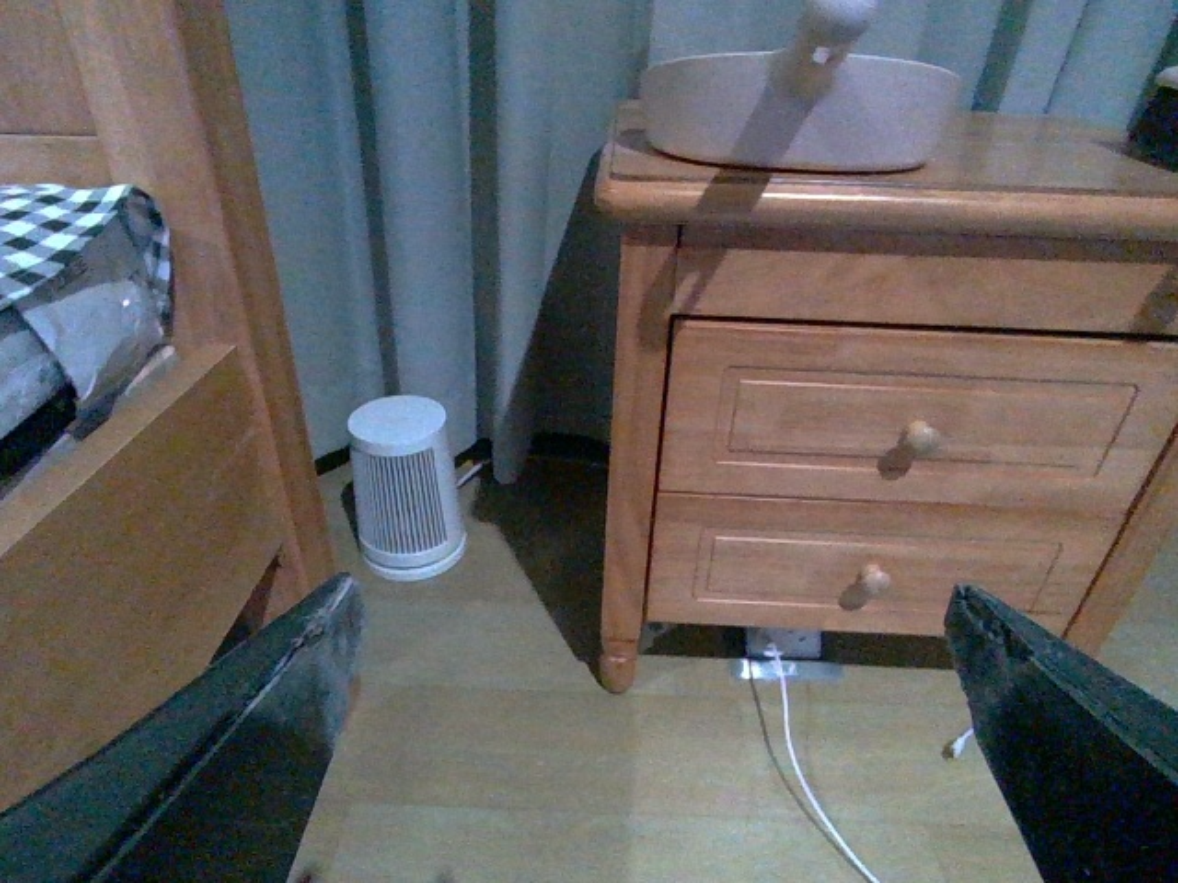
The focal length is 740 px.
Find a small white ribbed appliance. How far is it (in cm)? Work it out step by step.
Location: (407, 486)
Edges: (402, 396), (420, 579)
Size in pixels = √((420 - 402)² + (579 - 396)²) = 184 px
Actual size ≈ 21.9 cm
Depth = focal length · actual size / size in pixels = 740 · 21.9 / 184 = 88.1 cm
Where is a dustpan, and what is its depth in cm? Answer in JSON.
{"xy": [796, 109], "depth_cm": 43.0}
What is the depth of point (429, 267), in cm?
83.2
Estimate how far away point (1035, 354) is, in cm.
48.8
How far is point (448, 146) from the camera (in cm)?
78.2
